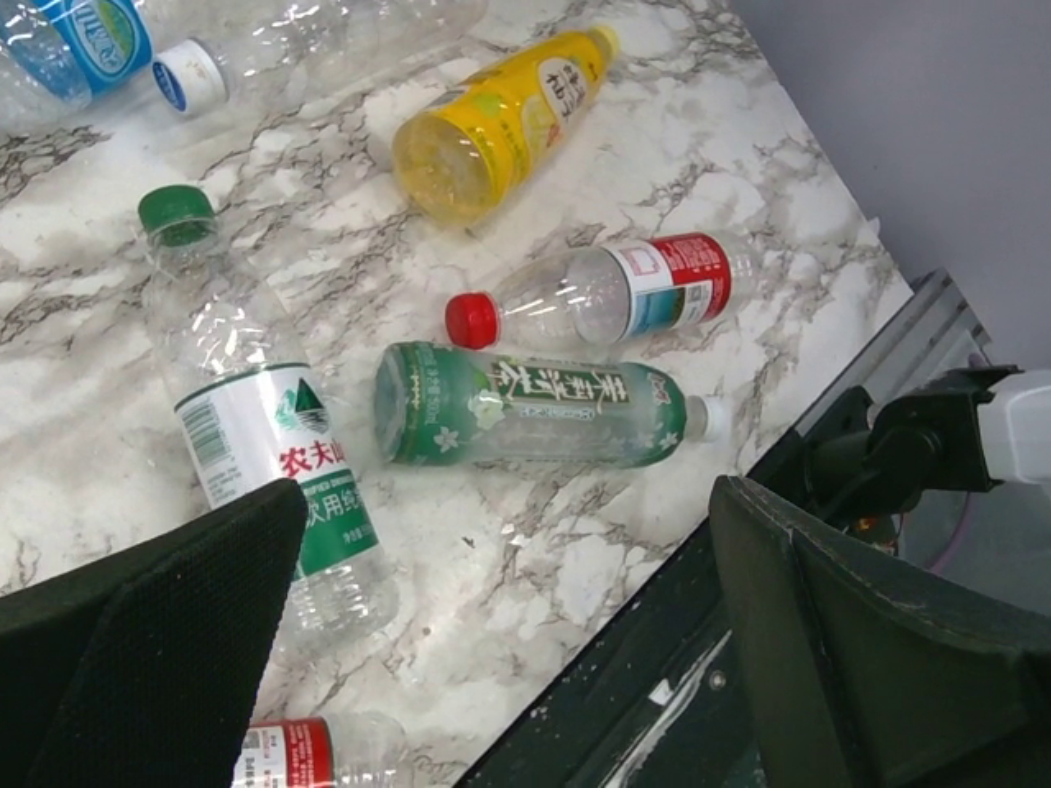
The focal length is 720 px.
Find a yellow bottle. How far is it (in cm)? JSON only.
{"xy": [473, 143], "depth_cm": 38.4}
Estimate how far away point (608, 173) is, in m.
0.53
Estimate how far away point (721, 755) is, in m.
0.44
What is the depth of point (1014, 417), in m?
0.40
